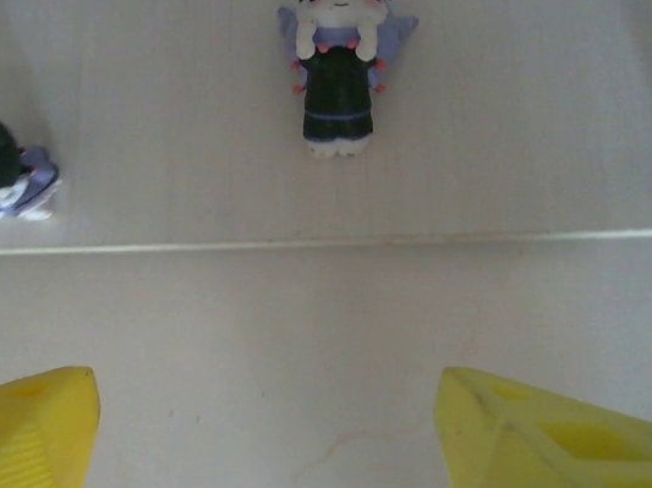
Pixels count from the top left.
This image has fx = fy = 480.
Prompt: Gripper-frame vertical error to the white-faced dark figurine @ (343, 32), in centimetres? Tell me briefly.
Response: It's 5.8 centimetres up in the gripper's frame.

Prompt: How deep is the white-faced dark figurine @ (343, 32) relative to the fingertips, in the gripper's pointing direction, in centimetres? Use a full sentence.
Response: Along the tool axis, the white-faced dark figurine @ (343, 32) sits beyond the tool tip by 8.4 centimetres.

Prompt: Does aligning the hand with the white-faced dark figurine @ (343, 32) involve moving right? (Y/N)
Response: Y.

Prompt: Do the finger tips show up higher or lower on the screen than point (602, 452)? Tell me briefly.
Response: The finger tips are higher in the image.

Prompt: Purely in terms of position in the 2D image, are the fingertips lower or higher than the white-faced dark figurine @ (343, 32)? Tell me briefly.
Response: In the 2D image, the fingertips appear lower than the white-faced dark figurine @ (343, 32).

